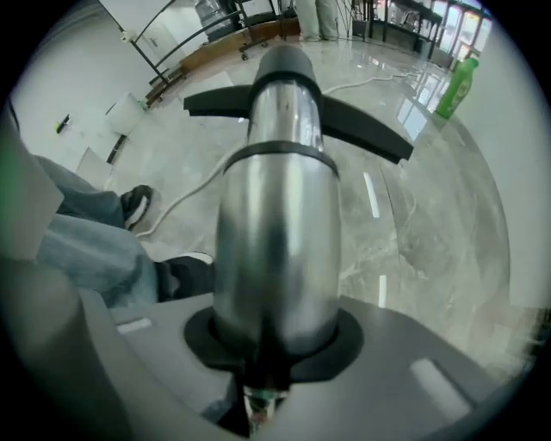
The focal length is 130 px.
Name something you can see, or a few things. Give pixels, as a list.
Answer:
- nozzle (366, 131)
- wand (278, 199)

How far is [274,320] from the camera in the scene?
4.6 cm
